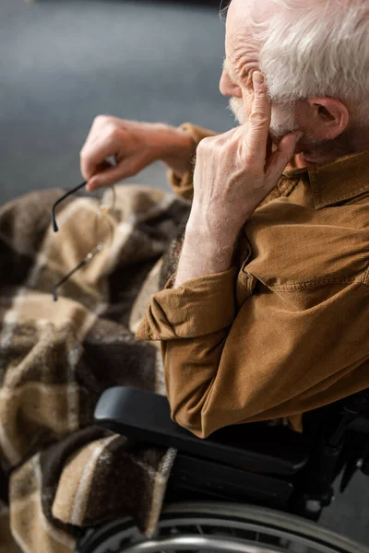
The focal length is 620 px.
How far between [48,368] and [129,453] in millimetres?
207

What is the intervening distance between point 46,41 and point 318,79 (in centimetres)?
237

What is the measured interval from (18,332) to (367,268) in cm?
65

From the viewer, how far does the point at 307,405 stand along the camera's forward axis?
0.83 metres

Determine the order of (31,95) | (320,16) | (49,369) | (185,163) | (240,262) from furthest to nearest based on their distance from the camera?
1. (31,95)
2. (185,163)
3. (49,369)
4. (240,262)
5. (320,16)

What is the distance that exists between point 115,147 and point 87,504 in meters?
0.63

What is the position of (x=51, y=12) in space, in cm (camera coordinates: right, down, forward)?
(-64, -127, 299)

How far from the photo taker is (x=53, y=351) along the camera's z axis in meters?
1.08

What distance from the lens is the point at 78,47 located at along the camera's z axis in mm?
2801

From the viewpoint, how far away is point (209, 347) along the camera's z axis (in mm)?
833

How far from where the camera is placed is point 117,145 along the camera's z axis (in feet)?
3.85

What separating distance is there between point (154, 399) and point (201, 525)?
29 centimetres

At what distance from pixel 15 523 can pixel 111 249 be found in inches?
21.3

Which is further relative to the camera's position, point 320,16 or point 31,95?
point 31,95

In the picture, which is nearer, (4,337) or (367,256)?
(367,256)

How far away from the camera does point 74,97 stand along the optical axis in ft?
8.45

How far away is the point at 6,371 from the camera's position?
108 centimetres

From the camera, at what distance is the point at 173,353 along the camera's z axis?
2.80 feet

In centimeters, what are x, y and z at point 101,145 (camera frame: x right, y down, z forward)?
(-15, -24, 115)

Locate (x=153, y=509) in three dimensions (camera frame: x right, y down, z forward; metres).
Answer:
(-0.05, 0.37, 0.98)

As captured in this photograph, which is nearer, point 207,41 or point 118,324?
point 118,324

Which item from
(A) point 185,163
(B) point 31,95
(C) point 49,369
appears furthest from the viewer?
(B) point 31,95

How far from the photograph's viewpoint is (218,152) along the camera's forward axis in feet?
2.62
